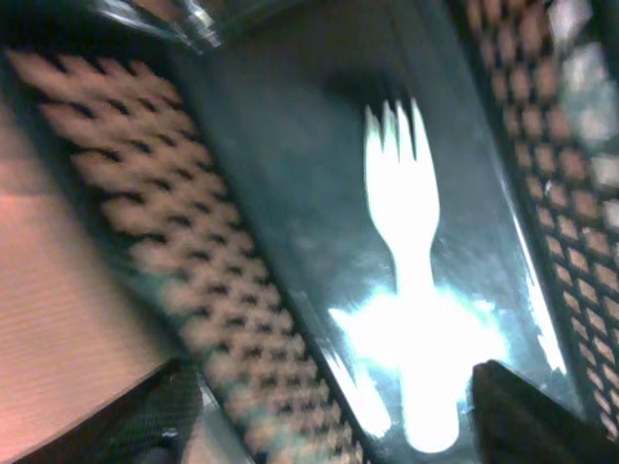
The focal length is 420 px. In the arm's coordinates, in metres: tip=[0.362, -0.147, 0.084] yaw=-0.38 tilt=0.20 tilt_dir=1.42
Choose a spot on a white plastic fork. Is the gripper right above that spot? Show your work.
White plastic fork: at (400, 178)
Where the gripper would land: (338, 255)
Error right in the image ≈ 0.025 m
Error up in the image ≈ 0.035 m
Image right, in the arm's axes = (cos(yaw), sin(yaw)) = (cos(-0.38), sin(-0.38)) = (0.929, -0.371)
Image up, in the arm's axes = (-sin(yaw), cos(yaw)) = (0.371, 0.929)
Move = error right · image right + error up · image up = 0.025 · (0.929, -0.371) + 0.035 · (0.371, 0.929) = (0.036, 0.023) m
New position = tip + move = (0.362, -0.147) + (0.036, 0.023) = (0.398, -0.124) m
Distance to move = √(0.036² + 0.023²) = 0.043 m
Lined up (within 0.02 m)? 0.043 ≥ 0.02, so no
